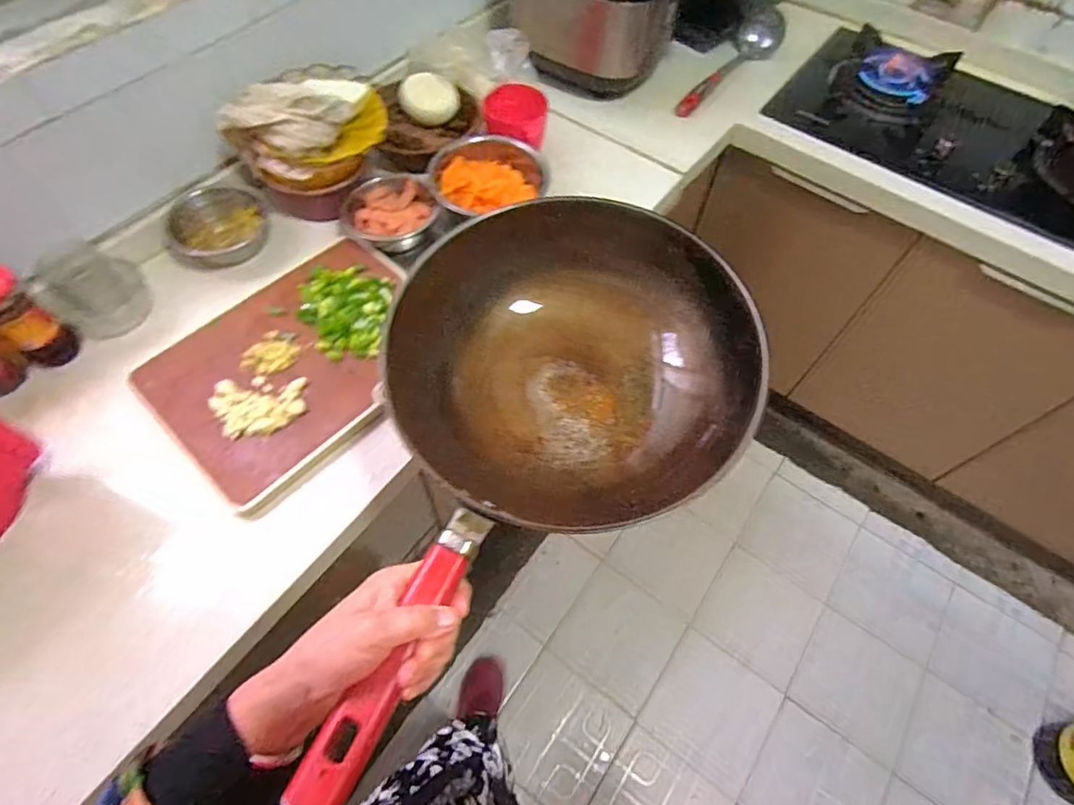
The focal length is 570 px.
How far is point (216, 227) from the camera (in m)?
0.85
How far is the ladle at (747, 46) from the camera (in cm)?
116.5
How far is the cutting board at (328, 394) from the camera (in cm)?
77.3
